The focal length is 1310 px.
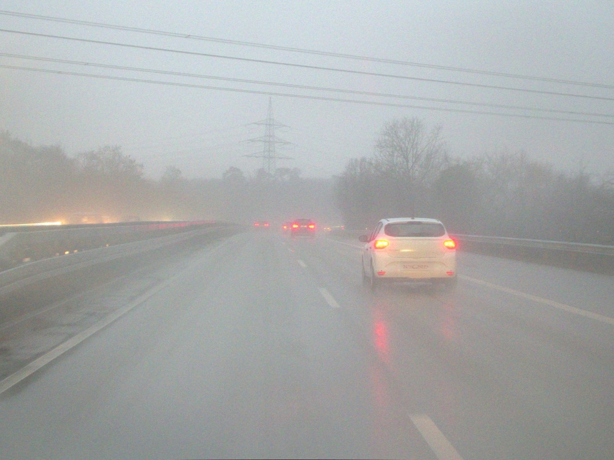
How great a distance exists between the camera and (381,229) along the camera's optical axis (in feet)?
83.3

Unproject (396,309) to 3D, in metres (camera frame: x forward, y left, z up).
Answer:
(25.12, -1.70, -1.51)

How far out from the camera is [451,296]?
82.5 feet

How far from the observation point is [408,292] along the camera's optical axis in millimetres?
25156

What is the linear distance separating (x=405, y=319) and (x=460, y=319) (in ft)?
3.53

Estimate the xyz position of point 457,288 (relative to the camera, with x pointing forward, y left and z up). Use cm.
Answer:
(2517, -287, -111)

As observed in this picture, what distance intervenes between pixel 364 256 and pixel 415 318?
5.04 ft

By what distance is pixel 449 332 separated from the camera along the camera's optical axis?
2508 cm

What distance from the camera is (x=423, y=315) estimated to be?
25.1m

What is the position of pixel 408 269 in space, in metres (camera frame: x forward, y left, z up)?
(25.17, -1.93, -0.76)

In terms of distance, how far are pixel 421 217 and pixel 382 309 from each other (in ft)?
6.25

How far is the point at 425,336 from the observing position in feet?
82.6

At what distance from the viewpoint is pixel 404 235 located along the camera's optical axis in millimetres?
25283

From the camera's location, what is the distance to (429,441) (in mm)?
9164

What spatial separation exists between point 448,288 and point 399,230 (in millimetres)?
1463

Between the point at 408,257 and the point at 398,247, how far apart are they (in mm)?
280

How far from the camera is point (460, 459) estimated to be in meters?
8.31

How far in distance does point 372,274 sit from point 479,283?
203cm
